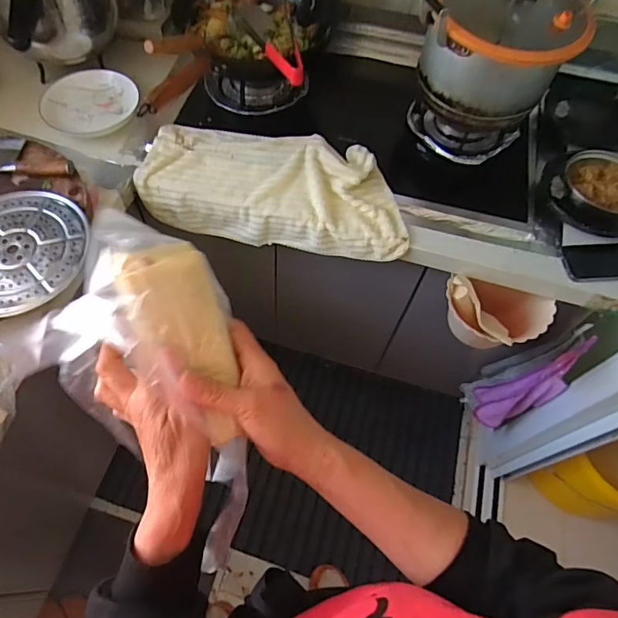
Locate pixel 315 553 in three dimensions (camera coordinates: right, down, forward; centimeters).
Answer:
(1.6, 69.6, 131.4)

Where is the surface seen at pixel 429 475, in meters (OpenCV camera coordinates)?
(0.374, 0.522, 1.467)

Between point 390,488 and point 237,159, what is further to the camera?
point 237,159

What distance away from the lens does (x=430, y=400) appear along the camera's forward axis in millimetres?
1497

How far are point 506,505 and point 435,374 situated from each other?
463mm

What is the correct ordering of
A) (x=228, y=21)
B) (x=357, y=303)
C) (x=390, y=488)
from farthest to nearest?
(x=357, y=303), (x=228, y=21), (x=390, y=488)

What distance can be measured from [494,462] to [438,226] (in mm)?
907

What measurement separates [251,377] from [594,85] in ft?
3.681

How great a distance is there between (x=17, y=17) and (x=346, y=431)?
1335mm

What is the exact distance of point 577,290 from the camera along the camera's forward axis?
0.855 m

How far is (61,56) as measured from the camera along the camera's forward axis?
3.154 feet

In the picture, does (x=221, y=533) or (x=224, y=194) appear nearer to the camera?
(x=221, y=533)

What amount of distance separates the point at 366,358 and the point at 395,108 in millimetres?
674

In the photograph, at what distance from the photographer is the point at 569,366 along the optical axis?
99.6 centimetres

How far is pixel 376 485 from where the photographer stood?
0.369 meters

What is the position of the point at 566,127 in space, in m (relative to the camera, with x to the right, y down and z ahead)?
(0.559, -0.395, 1.045)

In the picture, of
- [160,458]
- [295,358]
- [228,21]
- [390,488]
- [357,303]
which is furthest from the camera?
[295,358]

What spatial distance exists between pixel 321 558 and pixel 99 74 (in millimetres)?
1356

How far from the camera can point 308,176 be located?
89.5 cm

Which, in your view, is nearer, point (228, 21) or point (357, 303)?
point (228, 21)

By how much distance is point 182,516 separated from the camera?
33.5cm

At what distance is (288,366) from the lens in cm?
161.5

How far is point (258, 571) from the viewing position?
49.88 inches
